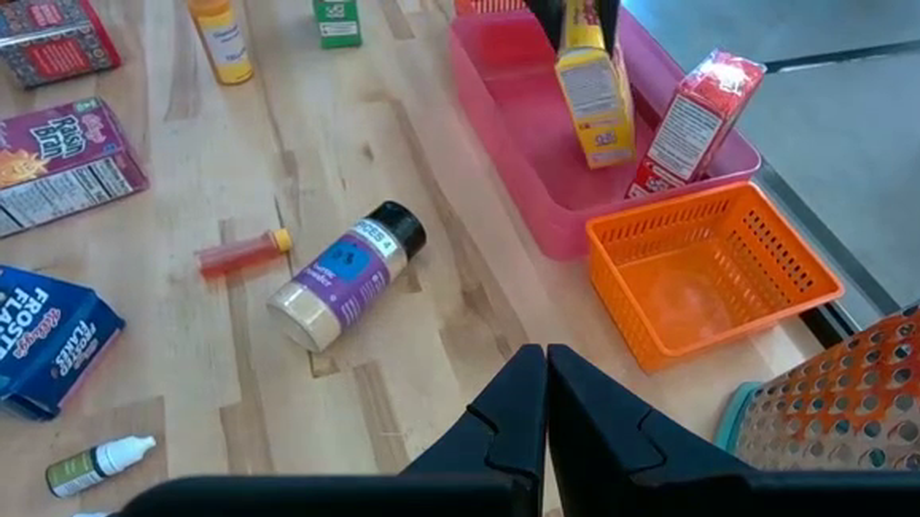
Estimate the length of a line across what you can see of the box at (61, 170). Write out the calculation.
Actual span ≈ 8.0 cm
Endpoints: (42, 112), (75, 212)
Span in the image = √((75 − 42)² + (212 − 112)²) = 105 px
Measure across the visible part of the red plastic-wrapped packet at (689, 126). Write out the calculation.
Actual span ≈ 4.4 cm
Endpoints: (666, 113), (719, 145)
Span in the image = √((719 − 666)² + (145 − 113)²) = 62 px
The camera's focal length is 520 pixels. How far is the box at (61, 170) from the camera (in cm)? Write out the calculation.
Distance from the camera = focal length × actual span / span in the image = 520 × 8.0 / 105 = 39.6 cm
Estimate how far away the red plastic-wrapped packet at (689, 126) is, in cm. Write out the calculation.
Distance from the camera = focal length × actual span / span in the image = 520 × 4.4 / 62 = 36.9 cm
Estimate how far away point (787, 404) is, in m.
0.293
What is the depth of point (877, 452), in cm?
21.1
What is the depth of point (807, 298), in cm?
36.7
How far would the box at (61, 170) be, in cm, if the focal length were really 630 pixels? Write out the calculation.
Distance from the camera = focal length × actual span / span in the image = 630 × 8.0 / 105 = 48.0 cm
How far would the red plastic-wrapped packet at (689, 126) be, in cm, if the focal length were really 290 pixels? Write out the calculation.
Distance from the camera = focal length × actual span / span in the image = 290 × 4.4 / 62 = 20.6 cm
